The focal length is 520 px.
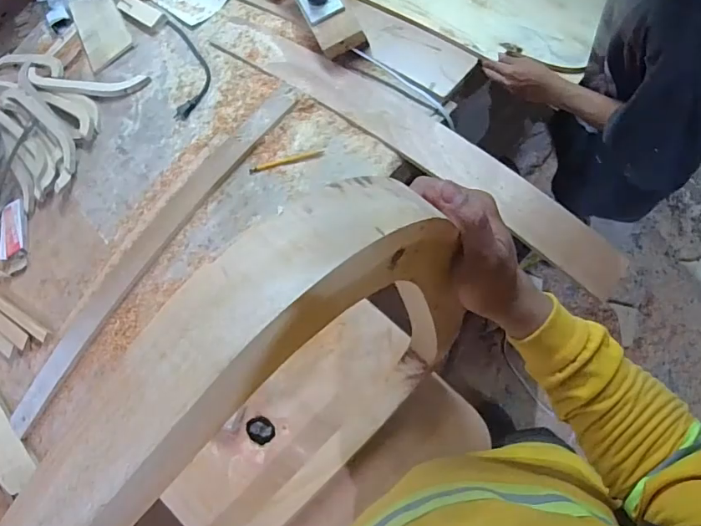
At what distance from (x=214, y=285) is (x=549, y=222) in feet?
2.12

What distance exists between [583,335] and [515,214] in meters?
0.42

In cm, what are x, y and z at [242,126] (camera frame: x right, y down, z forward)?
(-19.6, -25.6, 91.5)

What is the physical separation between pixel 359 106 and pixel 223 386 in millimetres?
749

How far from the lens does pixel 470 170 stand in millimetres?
795

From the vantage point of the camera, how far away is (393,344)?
0.74 metres

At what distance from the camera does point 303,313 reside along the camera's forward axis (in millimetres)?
217

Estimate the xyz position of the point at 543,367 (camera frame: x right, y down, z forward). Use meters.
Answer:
(0.152, 0.079, 0.378)

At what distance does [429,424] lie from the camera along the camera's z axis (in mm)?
701

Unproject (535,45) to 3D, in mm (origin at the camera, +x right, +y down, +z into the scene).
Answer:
(331, -404, 833)

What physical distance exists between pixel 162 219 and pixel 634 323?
129.2cm

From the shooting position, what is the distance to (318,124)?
886 millimetres

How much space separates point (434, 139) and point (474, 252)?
54.9 centimetres

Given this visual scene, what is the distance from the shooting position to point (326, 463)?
0.67m

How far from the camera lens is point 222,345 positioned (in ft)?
0.65

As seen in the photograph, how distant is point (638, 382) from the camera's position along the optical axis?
0.36 m

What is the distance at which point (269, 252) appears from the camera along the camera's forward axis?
0.21 metres

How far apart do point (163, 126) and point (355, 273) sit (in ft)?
2.88
